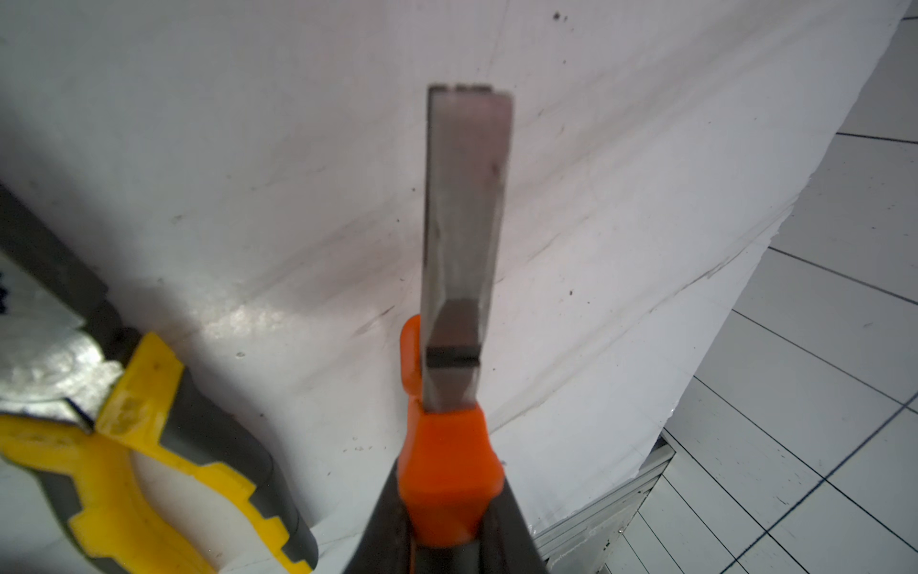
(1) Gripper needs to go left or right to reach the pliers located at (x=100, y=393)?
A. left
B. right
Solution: A
